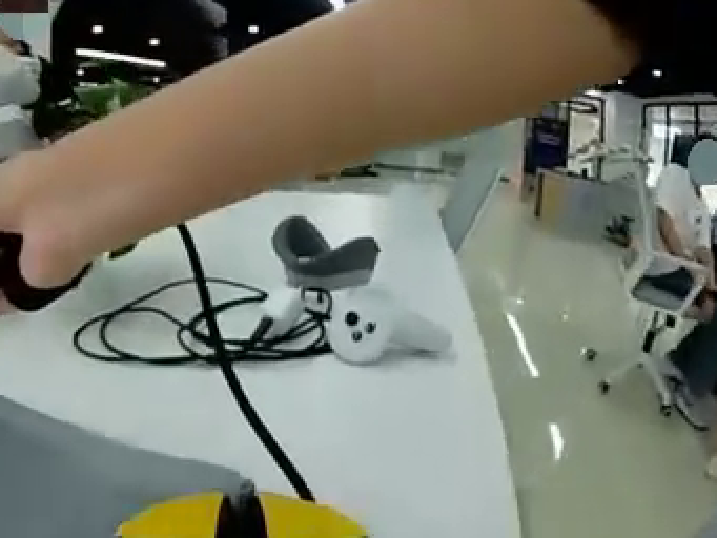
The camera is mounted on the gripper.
Depth to the tabletop at (442, 433), please. Report lengths in cm. A rough figure will do. Write numbers in words. thirty-six centimetres
From where this photo was taken, how far away is the white controller at (369, 328)? Report lengths in cm. A rough figure will do. Write numbers in words. forty-seven centimetres
Tell me by how much pixel (600, 518) is farther from the camera than pixel (276, 309). Report lengths in cm. A rough figure will do. Write numbers in words. seventy centimetres
I need the actual distance from the white controller at (369, 328) to pixel (516, 402), not the on-screen one. Report lengths in cm. A rough figure will do. Write numbers in words. one hundred sixty-eight centimetres
I want to know how far pixel (150, 436) is from the camera. Report lengths in cm. A rough figure will do. Write numbers in words. thirty-one centimetres
I need the actual distance from pixel (577, 177) to the tabletop at (442, 433), not the on-screen one. Report lengths in cm. A rough figure will do. Write numbers in words. five hundred eighty-eight centimetres
